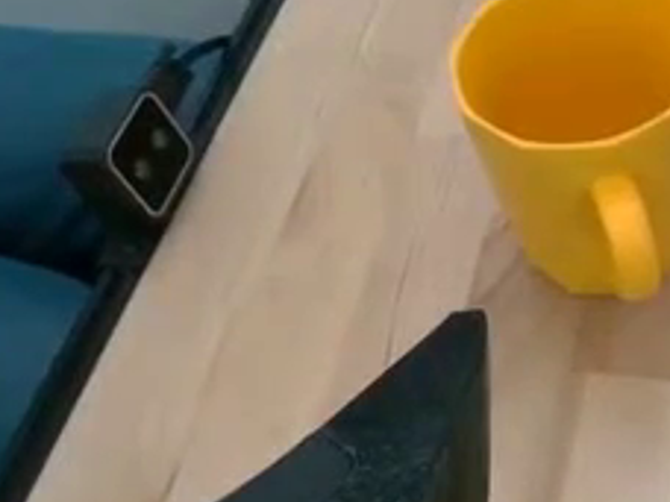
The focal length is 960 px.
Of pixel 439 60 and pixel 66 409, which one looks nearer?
pixel 66 409

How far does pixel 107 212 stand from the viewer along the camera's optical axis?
440 mm

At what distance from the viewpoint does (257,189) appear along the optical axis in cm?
45.4

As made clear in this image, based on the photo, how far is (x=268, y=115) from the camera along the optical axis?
1.578ft

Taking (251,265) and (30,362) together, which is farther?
(30,362)

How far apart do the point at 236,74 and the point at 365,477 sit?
1.478 ft

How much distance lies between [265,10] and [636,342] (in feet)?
0.961

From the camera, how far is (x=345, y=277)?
0.408 metres

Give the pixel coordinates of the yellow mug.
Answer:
(589, 118)

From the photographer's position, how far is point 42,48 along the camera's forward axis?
25.10 inches

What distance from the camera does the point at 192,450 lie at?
0.382 meters

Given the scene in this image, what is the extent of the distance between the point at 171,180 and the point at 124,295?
0.055 metres

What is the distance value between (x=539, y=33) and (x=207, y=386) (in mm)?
190

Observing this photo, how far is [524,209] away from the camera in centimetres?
32.9

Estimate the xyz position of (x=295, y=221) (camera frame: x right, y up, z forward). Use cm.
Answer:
(-1.6, 1.4, 43.4)

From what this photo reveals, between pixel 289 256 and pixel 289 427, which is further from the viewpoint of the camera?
pixel 289 256

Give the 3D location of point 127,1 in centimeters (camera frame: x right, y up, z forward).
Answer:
(-41.1, 51.2, 202.2)

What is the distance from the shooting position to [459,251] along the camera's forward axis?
0.397 metres
